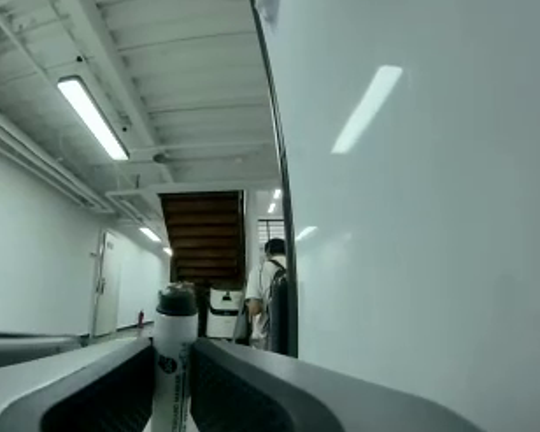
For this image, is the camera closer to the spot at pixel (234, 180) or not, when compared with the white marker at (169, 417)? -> no
